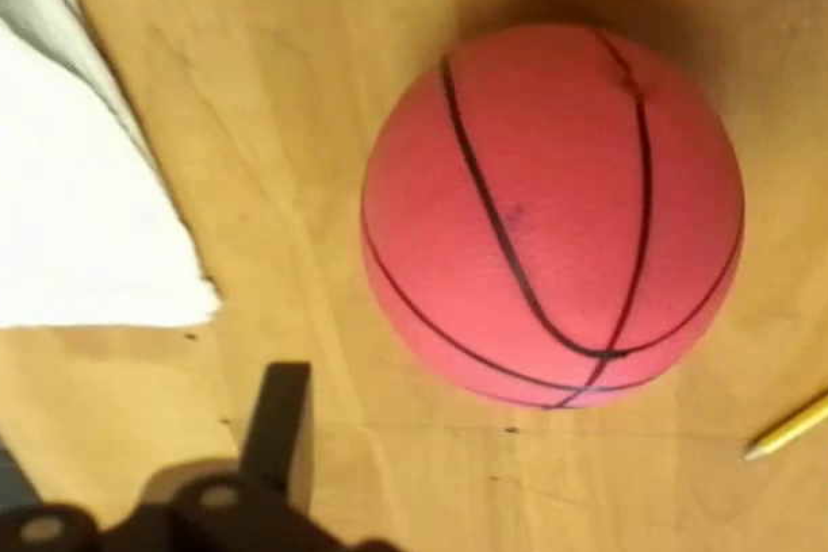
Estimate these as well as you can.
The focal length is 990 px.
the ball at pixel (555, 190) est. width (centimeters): 10.3
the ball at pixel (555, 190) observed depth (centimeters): 25.0
